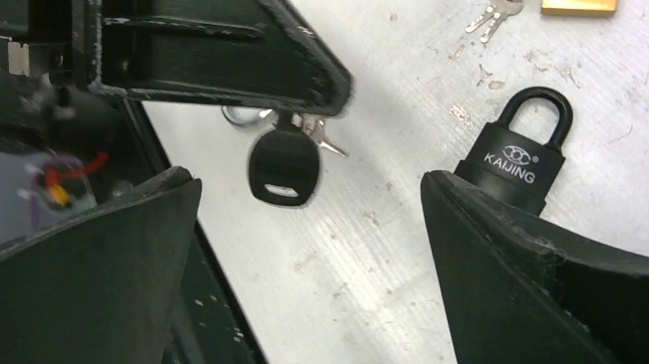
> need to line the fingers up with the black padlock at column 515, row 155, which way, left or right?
right
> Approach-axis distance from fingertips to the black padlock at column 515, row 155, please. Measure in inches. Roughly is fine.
3
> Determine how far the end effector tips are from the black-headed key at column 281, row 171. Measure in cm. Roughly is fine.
1
